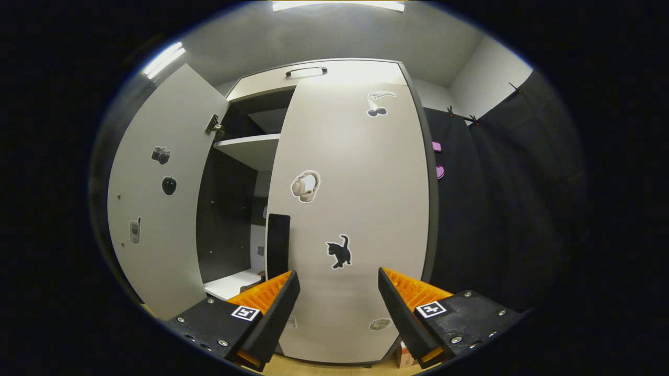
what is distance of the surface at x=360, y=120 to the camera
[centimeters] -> Approximately 25.7 cm
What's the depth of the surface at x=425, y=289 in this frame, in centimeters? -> Approximately 8.9 cm
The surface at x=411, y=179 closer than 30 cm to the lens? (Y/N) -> Y
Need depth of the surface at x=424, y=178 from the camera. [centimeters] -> Approximately 22.6 cm
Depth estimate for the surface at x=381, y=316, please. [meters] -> Approximately 0.186 m
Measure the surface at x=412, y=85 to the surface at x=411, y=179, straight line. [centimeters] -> Approximately 26.7 cm
